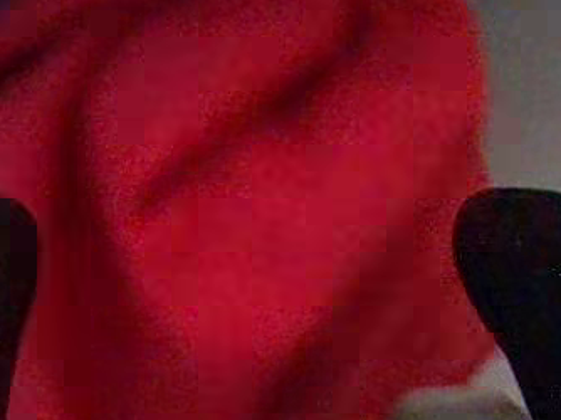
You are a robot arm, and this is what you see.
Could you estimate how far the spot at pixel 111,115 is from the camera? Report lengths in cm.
10.0 centimetres
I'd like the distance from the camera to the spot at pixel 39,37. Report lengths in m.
0.113 metres
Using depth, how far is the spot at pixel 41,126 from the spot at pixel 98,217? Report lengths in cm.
2.1 centimetres
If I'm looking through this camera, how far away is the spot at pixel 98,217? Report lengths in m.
0.099 metres
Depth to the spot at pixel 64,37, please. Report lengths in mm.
112 millimetres
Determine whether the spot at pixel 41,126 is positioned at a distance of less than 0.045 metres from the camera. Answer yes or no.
no
